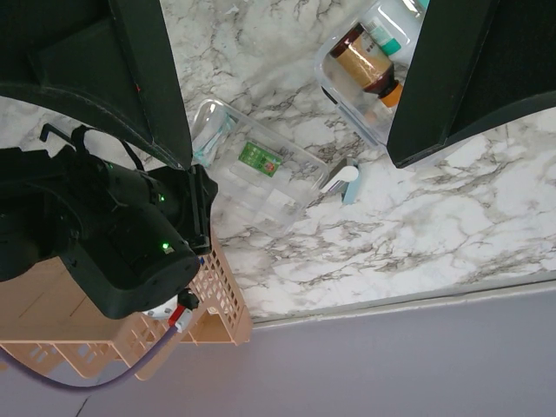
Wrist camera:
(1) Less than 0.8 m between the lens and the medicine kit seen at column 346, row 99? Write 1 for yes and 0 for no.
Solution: 1
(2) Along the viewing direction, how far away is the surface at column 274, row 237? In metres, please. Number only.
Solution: 0.590
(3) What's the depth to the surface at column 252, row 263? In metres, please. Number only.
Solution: 0.631
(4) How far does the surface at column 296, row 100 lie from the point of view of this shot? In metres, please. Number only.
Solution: 0.456
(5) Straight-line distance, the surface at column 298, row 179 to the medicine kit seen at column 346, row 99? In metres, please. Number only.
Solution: 0.155
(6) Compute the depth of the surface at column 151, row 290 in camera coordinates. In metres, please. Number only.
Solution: 0.231
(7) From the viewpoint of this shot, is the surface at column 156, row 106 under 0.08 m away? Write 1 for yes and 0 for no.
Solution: 0
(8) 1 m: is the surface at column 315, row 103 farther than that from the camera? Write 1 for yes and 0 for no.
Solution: 0
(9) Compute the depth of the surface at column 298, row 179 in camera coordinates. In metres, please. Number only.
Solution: 0.520
